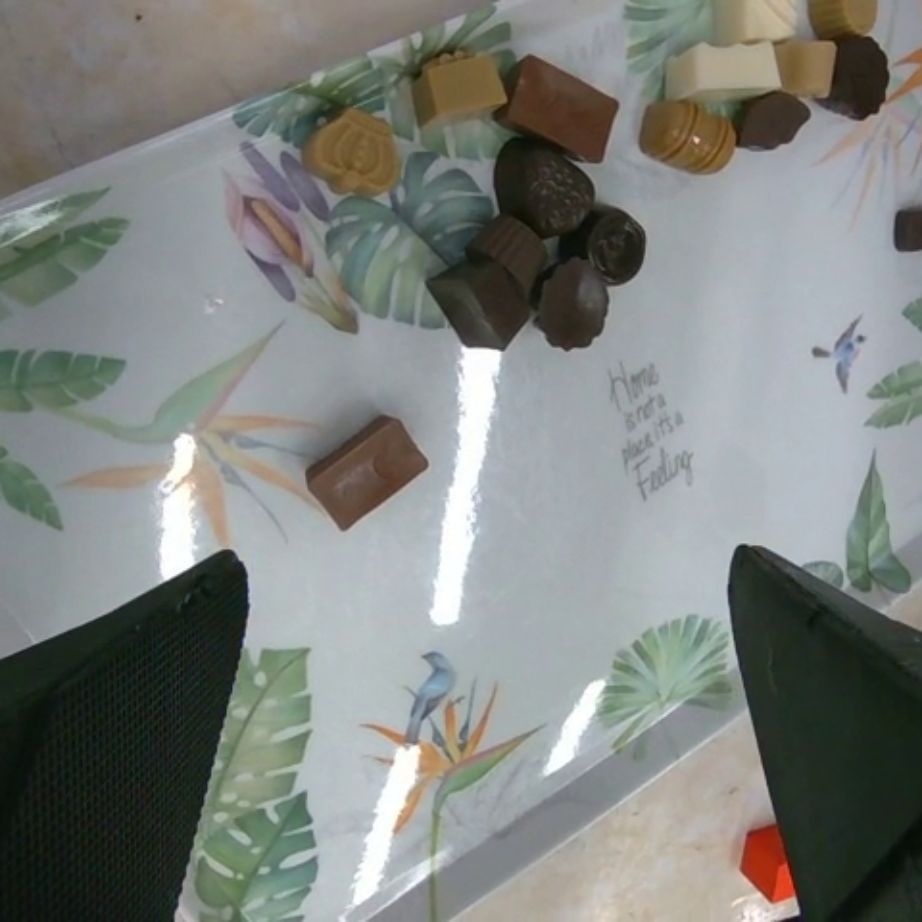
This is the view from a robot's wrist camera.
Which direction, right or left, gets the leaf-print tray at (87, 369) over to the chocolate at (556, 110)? Right.
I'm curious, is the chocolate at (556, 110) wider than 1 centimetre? Yes.
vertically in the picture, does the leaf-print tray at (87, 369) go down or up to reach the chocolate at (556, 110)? Up.
